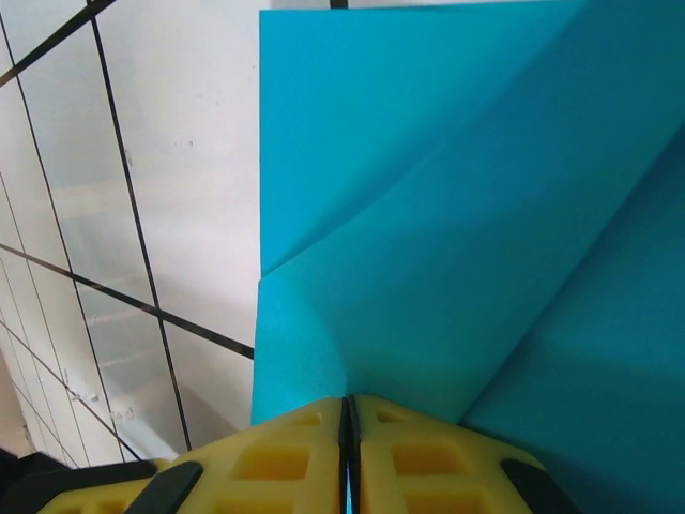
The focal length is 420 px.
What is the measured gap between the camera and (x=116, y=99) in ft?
0.435

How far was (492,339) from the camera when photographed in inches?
2.56

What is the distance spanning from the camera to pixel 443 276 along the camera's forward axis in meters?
0.067

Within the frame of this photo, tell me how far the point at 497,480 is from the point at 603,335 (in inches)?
0.96

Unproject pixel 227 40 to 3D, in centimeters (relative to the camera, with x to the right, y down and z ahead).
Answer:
(-2.5, -4.8, 9.0)

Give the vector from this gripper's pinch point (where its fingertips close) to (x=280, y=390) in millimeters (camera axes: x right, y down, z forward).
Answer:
(-18, -2, 15)

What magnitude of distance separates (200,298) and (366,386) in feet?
0.219

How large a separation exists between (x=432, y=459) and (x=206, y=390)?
0.098 m

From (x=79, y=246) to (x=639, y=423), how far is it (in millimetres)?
220

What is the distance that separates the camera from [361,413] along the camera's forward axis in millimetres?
79

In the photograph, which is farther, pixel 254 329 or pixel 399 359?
pixel 254 329

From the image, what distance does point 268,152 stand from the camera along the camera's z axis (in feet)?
0.297

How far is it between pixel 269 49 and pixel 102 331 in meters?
0.184

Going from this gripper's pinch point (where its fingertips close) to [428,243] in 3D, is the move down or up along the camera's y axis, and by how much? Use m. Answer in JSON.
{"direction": "up", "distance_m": 0.037}

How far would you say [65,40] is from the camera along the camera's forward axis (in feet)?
0.481

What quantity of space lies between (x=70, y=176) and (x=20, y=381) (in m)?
0.439

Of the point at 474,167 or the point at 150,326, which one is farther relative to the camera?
the point at 150,326

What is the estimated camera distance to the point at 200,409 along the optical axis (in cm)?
15.4

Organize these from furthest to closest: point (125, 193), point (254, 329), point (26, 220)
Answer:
point (26, 220), point (125, 193), point (254, 329)

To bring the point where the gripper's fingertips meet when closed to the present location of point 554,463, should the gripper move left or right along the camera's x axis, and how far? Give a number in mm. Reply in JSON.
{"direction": "right", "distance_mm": 30}

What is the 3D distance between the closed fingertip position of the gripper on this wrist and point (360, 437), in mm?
23

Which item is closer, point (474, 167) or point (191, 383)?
point (474, 167)

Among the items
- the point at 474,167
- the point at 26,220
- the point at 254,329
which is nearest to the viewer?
the point at 474,167

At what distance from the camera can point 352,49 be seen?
6.9 cm

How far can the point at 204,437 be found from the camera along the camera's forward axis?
0.158 meters

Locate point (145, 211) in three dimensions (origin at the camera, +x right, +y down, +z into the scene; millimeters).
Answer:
(-66, -17, 140)

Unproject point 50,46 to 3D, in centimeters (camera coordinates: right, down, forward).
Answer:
(-11.0, -8.1, 15.8)
